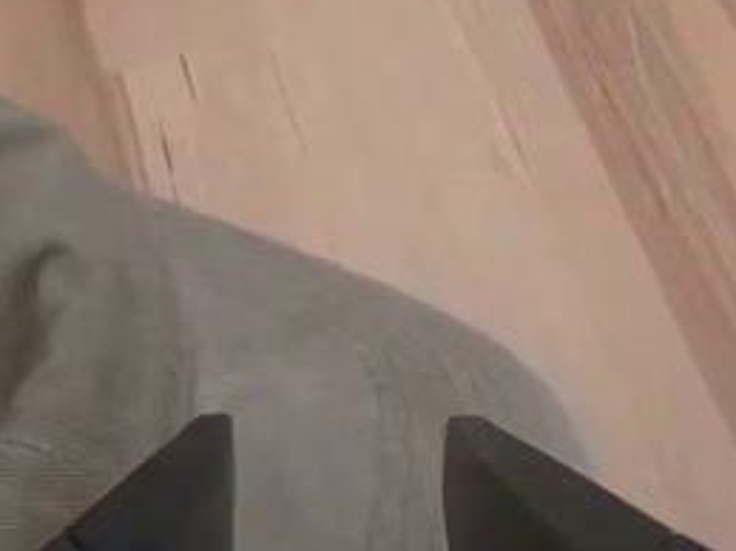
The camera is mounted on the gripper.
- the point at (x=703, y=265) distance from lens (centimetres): 22.7
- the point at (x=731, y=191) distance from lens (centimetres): 23.5
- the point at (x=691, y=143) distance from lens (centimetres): 23.9
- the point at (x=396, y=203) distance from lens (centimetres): 22.7
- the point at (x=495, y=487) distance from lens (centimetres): 9.0
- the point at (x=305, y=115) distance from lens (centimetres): 23.4
